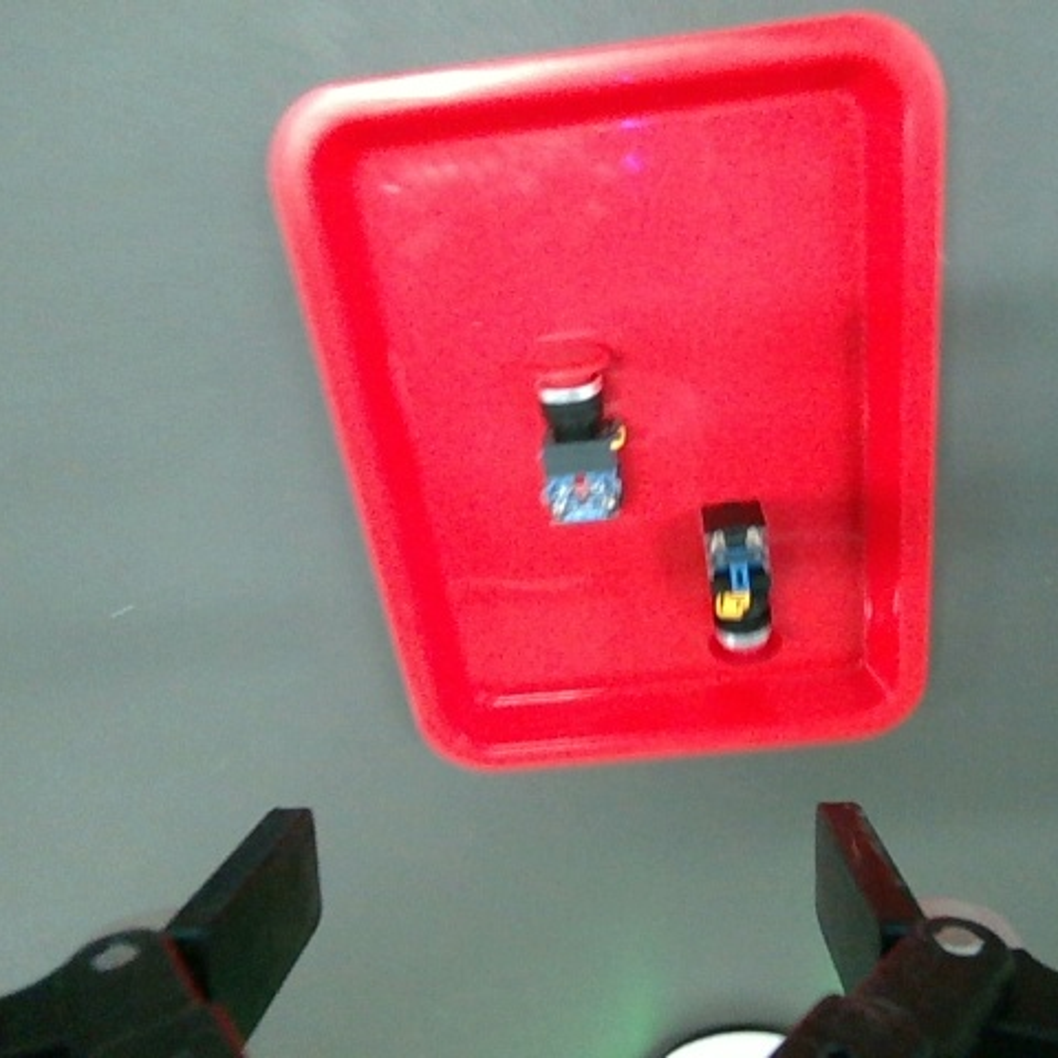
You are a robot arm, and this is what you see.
What distance separates the red tray from the camera? No need to be exact. Write numbers in words. Answer: thirty-nine centimetres
How wide does the red tray measure? No need to be exact. Write numbers in words. Answer: twenty-seven centimetres
